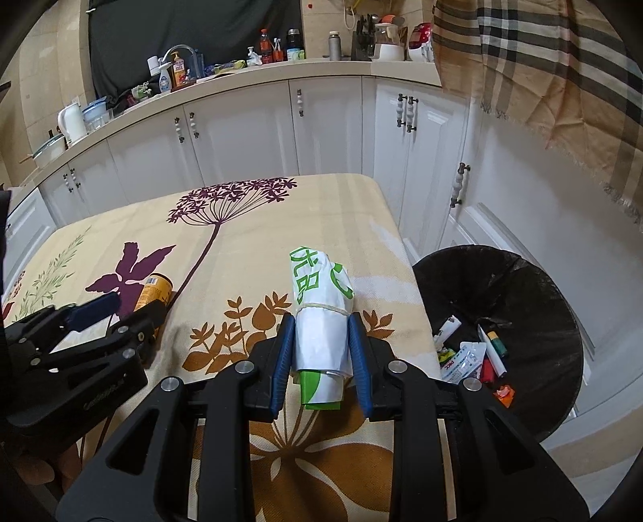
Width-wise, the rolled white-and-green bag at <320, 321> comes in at 24 millimetres.
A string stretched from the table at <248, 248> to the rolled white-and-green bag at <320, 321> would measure 127 millimetres.
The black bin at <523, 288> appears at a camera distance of 276 millimetres.
